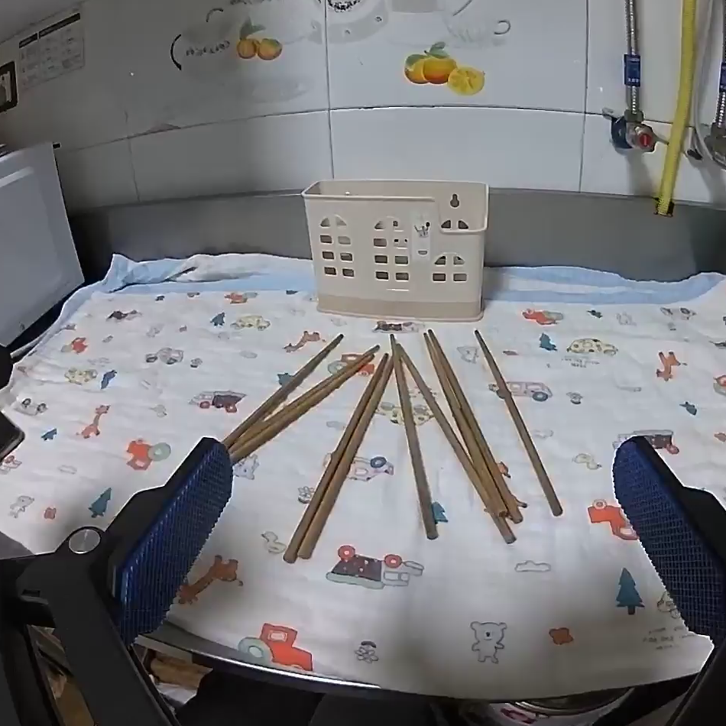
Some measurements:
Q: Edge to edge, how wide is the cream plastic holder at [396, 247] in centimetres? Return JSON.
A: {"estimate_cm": 18.9}
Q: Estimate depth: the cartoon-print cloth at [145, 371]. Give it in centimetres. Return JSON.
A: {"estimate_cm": 44.0}
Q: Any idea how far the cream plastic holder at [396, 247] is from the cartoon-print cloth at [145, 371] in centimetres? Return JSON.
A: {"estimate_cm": 30.3}
